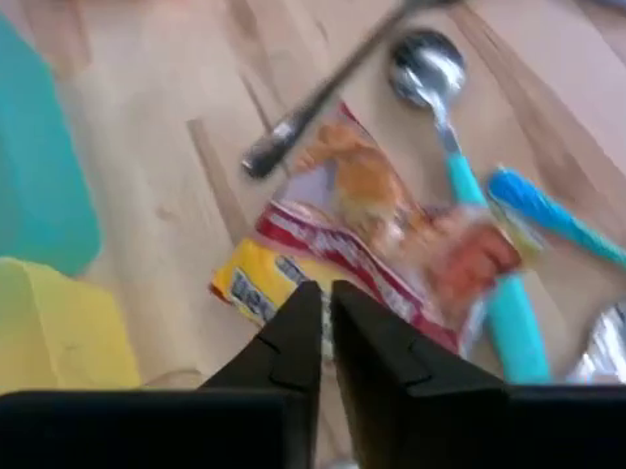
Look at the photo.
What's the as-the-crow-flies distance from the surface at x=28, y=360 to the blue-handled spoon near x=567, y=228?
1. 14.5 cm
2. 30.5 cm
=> 2
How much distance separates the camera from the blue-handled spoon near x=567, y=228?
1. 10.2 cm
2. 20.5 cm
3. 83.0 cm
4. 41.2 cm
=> 2
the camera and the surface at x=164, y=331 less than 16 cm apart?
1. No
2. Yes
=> 1
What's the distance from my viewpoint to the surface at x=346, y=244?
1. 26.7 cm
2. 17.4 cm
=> 2
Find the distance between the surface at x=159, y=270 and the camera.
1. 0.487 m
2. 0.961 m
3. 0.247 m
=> 3
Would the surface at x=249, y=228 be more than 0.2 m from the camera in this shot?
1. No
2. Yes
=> 2
